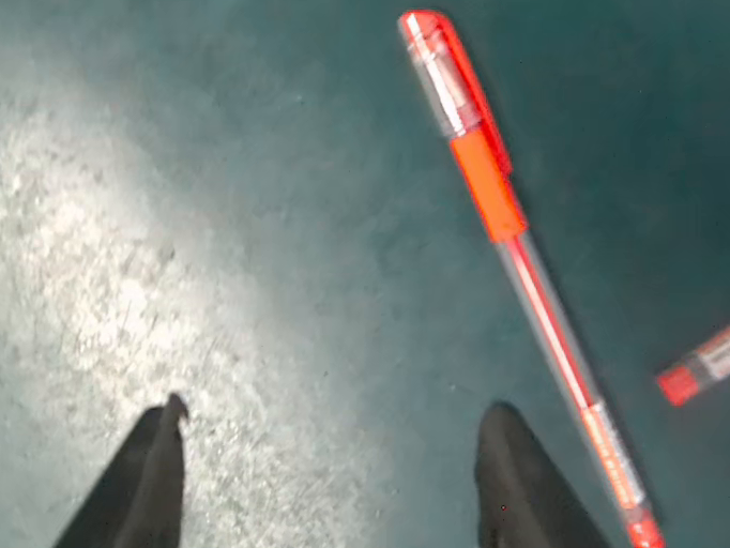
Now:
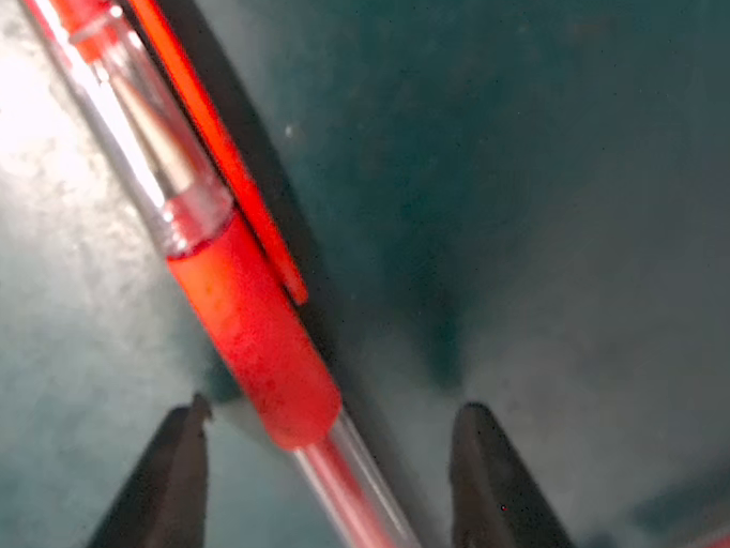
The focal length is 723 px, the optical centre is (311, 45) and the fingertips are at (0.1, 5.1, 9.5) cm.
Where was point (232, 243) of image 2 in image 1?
[477, 135]
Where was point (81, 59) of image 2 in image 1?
[426, 49]
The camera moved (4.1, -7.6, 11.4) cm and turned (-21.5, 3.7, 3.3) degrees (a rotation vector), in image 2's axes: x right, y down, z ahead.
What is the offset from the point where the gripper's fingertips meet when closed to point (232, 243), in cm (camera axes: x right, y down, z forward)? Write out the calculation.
In image 1: (477, 135)
Lens distortion: small
With the camera's turn undone = (477, 135) rotated by (21.5, -3.7, -3.3) degrees = (429, -149)
Disparity in y = -149 - 243 = -392 px
Pixels from centre = -149 - 45 = -194 px
Depth = (focal length * move down - pixels from centre * move ahead) / disparity = (723 * (-7.6) - (-194) * 11.4) / (-392) = (-5494.8 - (-2211.6)) / (-392) = -3283.2 / (-392) = 8.4 cm
Right of the camera ≈ -0.9 cm
Down from the camera ≈ 2.1 cm
From the fingertips = (right, down, depth) - fingertips = (-0.9, 2.1, 8.4) - (0.1, 5.1, 9.5) = (-1.0, -3.0, -1.1) cm
Between the fingers? no
